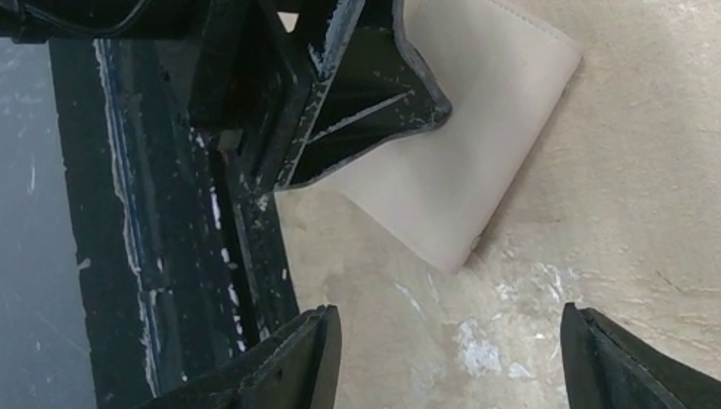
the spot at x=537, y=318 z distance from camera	10 inches
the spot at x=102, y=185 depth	16 inches
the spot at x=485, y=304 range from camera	10 inches
